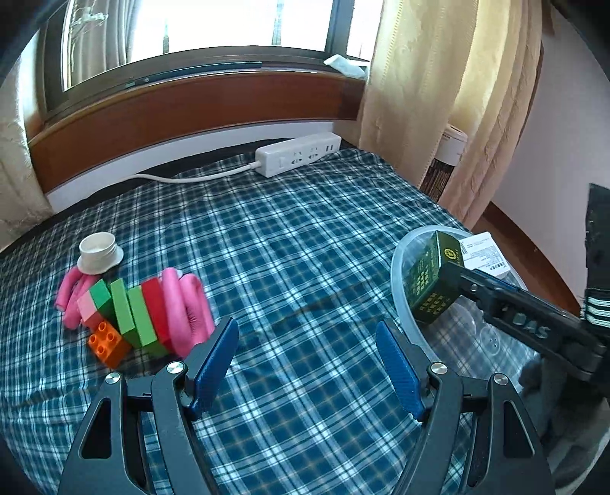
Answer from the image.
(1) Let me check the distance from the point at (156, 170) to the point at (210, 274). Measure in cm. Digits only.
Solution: 27.6
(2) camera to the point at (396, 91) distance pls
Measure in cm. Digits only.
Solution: 40.7
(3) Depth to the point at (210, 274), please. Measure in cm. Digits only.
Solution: 22.0
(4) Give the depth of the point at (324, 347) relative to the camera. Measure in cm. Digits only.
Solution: 18.6
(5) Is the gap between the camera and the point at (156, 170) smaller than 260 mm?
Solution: Nope.
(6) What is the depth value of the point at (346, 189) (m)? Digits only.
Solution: 0.355
